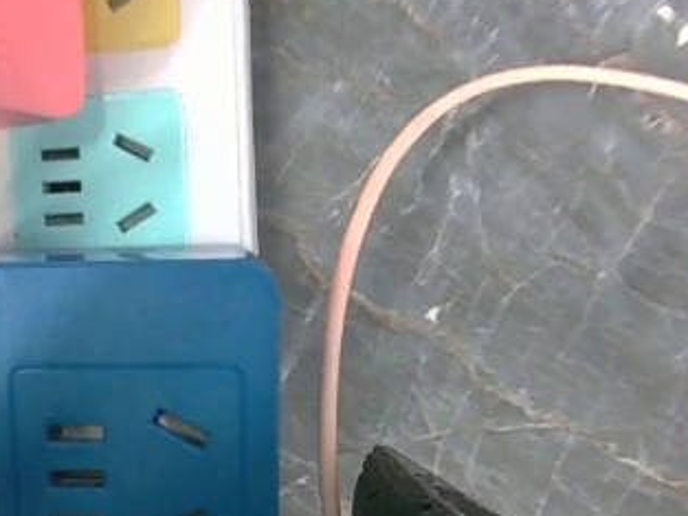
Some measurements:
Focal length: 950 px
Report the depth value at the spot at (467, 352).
21.7 cm
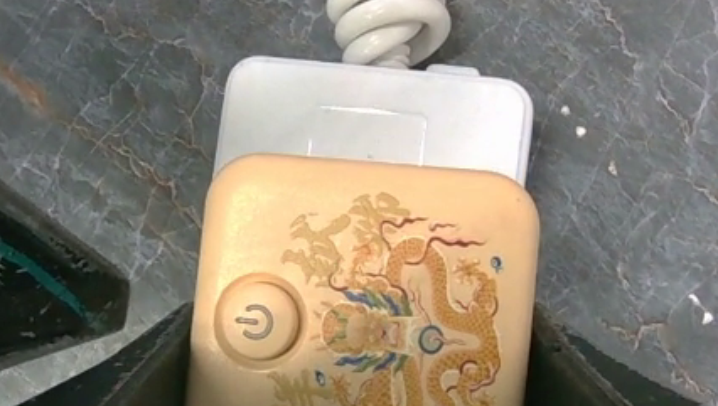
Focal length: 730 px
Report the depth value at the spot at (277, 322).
11.7 cm
